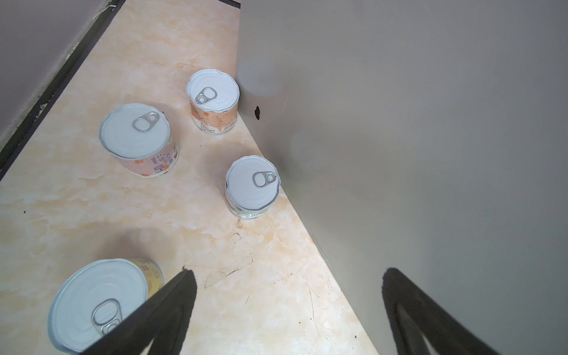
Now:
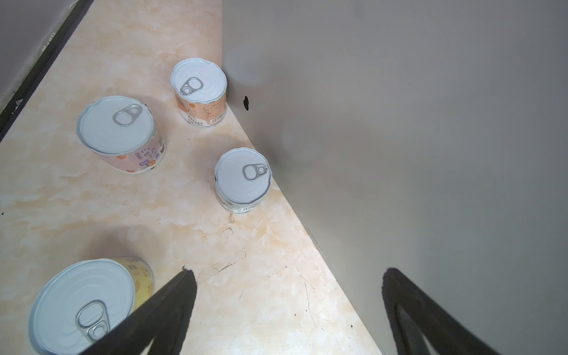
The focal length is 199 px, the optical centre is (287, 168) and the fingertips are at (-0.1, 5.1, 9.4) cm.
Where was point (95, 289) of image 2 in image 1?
[110, 288]
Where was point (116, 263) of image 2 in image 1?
[130, 263]
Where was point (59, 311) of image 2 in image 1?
[76, 308]
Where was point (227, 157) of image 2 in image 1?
[238, 164]
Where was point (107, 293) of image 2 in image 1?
[122, 292]
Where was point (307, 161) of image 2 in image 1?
[314, 170]
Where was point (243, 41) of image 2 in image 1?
[258, 55]
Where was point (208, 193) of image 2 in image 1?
[217, 198]
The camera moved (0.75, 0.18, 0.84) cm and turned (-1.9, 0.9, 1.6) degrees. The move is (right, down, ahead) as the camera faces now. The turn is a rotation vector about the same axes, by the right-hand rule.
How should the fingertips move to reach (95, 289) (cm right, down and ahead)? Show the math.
In image 1: (110, 288)
Lens distortion: small
With the camera's turn undone = (110, 288) rotated by (1.9, -0.9, -1.6) degrees = (111, 286)
Parallax in x = 111 - 95 = 16 px
Pixels from centre = 111 - 287 = -176 px
Depth = (focal length * move right - pixels from centre * move ahead) / parallax = (199 * 0.75 - (-176) * 0.84) / 16 = (149.25 - (-147.84)) / 16 = 297.09 / 16 = 18.6 cm
Right of the camera: about -18.0 cm
Down from the camera: about 10.6 cm
From the fingertips = (right, down, depth) - fingertips = (-18.0, 10.6, 18.6) - (-0.1, 5.1, 9.4) = (-17.9, 5.5, 9.2) cm
Between the fingers? no
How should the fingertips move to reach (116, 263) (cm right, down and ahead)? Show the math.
In image 1: (130, 263)
Lens distortion: small
With the camera's turn undone = (130, 263) rotated by (1.9, -0.9, -1.6) degrees = (130, 260)
Parallax in x = 130 - 116 = 14 px
Pixels from centre = 130 - 287 = -157 px
Depth = (focal length * move right - pixels from centre * move ahead) / parallax = (199 * 0.75 - (-157) * 0.84) / 14 = (149.25 - (-131.88)) / 14 = 281.13 / 14 = 20.1 cm
Right of the camera: about -17.4 cm
Down from the camera: about 9.0 cm
From the fingertips = (right, down, depth) - fingertips = (-17.4, 9.0, 20.1) - (-0.1, 5.1, 9.4) = (-17.3, 3.9, 10.7) cm
Between the fingers? no
